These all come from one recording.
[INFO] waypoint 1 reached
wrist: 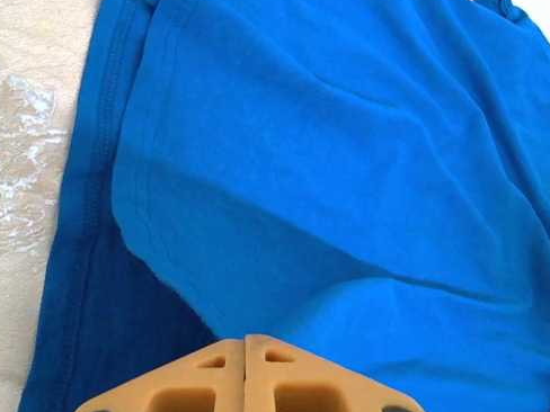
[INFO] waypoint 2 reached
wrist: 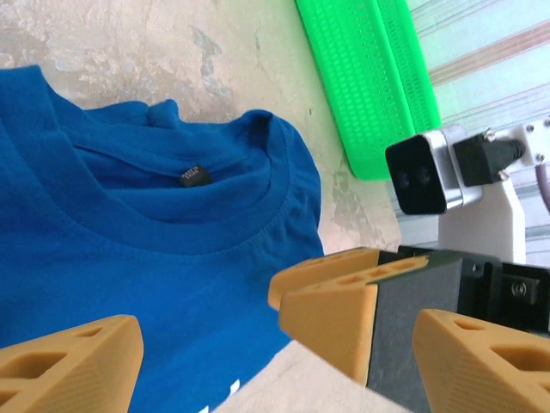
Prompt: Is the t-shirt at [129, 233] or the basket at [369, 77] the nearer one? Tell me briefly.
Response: The t-shirt is the nearer one.

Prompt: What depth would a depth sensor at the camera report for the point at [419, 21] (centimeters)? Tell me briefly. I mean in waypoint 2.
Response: Somewhere near 57.1 cm.

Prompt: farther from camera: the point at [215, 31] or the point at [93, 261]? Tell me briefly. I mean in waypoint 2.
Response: Looks like the point at [215, 31].

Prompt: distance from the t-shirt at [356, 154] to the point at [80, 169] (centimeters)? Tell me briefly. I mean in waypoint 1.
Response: About 18.4 cm, straight-line.

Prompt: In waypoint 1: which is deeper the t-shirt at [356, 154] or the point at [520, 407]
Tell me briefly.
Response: The point at [520, 407] is farther.

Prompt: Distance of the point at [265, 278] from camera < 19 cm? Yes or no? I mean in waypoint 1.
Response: no

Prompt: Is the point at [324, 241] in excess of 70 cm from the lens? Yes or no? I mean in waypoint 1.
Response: no

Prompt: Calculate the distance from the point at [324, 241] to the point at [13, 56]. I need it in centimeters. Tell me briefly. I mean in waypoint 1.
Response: roughly 19.7 cm

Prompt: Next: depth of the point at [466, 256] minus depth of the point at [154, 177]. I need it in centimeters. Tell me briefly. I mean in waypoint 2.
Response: -3.3 cm, approximately.

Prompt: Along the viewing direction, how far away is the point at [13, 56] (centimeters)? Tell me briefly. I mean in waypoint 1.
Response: Looks like 19.0 cm.

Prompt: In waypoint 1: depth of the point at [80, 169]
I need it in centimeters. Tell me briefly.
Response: Roughly 20.0 cm.

